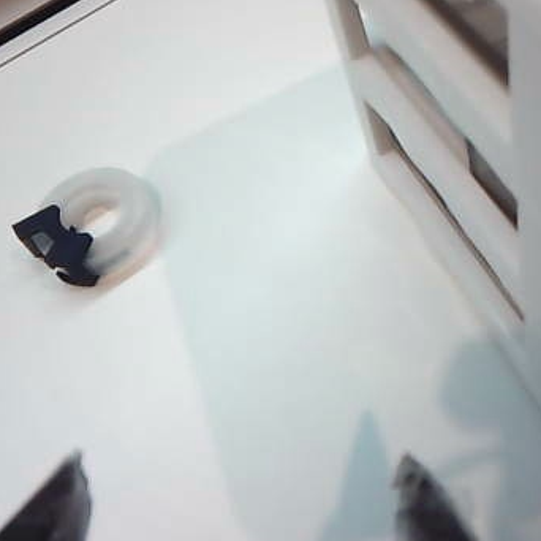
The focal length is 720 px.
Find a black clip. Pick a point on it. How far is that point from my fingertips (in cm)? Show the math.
Where the fingertips would meet: at (240, 489), depth ≈ 9.5 cm
Black clip: at (60, 245), depth ≈ 29.3 cm
Ahead = object depth − fingertip depth = 29.3 − 9.5 = 19.8 cm
Right of the fingertips ≈ -9.3 cm
Down from the fingertips ≈ -2.0 cm
Straight-line distance = √(ahead² + right² + down²) = √(19.8² + (-9.3)² + (-2.0)²) = 22.0 cm
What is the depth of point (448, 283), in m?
0.267
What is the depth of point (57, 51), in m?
0.391
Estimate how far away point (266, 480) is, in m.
0.242
